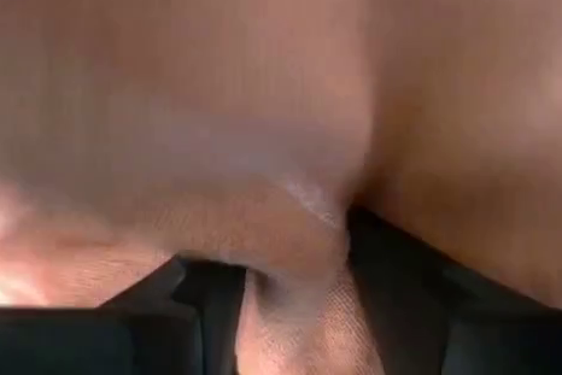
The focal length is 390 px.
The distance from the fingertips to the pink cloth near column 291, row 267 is 1.3 cm.
